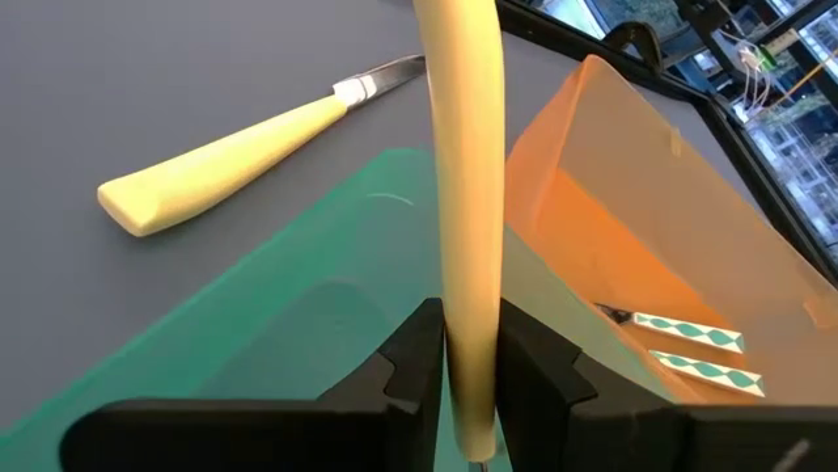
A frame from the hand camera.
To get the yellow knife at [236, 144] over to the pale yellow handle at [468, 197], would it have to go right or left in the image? Right
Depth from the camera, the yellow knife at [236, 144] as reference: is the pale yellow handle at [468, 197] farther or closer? Closer
